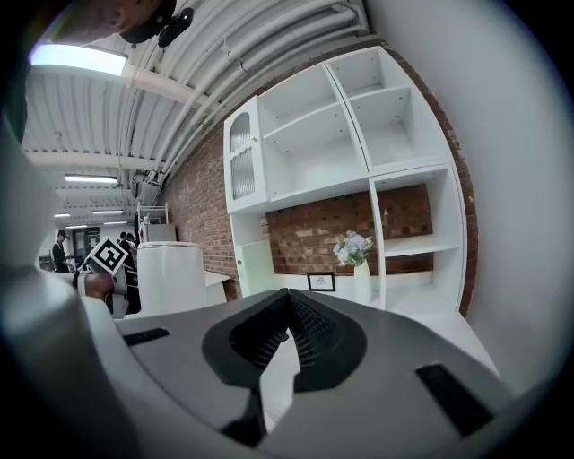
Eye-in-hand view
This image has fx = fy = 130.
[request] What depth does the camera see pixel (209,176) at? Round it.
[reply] It's 145 centimeters away.
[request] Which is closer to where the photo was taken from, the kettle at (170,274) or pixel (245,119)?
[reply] The kettle at (170,274) is closest.
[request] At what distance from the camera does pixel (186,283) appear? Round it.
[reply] Estimated at 20 centimeters.
